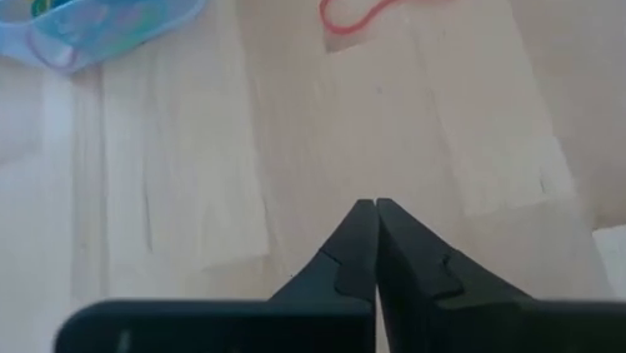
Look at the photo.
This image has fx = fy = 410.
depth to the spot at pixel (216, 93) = 22.8 centimeters
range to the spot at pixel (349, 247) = 7.9 centimeters
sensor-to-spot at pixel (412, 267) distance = 7.1 centimeters
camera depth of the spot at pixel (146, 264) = 21.7 centimeters
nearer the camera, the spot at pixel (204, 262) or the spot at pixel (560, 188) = the spot at pixel (560, 188)
